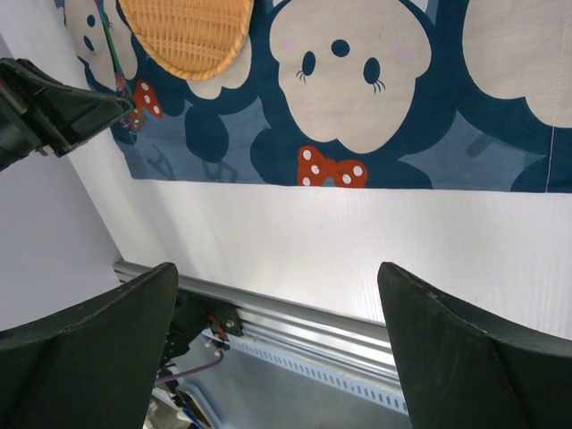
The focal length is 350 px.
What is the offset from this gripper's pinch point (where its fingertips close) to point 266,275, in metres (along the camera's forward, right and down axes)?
(0.343, -0.023, 0.061)

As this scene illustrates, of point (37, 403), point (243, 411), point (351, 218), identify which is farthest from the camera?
point (243, 411)

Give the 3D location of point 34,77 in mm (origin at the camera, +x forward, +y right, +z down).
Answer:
(349, -254, -142)

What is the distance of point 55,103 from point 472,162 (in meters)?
0.401

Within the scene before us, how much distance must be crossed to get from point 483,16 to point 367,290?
27.7cm

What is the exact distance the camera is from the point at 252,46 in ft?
1.031

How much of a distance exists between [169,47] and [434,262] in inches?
13.42

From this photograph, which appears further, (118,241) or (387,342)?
(118,241)

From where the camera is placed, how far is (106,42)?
42.9 cm

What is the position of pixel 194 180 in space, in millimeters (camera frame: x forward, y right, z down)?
(472, -123, -51)

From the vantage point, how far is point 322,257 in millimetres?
409

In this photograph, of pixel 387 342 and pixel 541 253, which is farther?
pixel 387 342

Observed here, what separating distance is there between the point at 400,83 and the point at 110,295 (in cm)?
24.6

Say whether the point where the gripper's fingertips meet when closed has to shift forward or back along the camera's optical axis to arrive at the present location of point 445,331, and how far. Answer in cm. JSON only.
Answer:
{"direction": "back", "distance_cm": 6.1}

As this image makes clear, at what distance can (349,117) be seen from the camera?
300mm

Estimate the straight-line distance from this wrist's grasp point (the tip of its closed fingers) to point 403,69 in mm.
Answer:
192

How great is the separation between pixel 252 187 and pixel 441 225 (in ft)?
0.698

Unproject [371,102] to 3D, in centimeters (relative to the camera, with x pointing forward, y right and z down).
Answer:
(28.3, 6.9, -9.3)

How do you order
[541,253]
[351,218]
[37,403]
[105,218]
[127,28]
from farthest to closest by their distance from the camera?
[105,218], [127,28], [351,218], [541,253], [37,403]

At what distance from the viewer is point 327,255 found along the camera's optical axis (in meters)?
0.403

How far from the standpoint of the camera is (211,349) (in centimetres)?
73.0

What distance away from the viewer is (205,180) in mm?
460

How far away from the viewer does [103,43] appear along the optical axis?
43.3 cm

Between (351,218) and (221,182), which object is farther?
(221,182)

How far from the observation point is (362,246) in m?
0.366

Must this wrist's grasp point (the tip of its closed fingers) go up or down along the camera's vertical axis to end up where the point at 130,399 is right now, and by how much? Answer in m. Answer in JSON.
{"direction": "down", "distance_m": 0.033}

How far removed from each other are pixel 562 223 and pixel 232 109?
0.308m
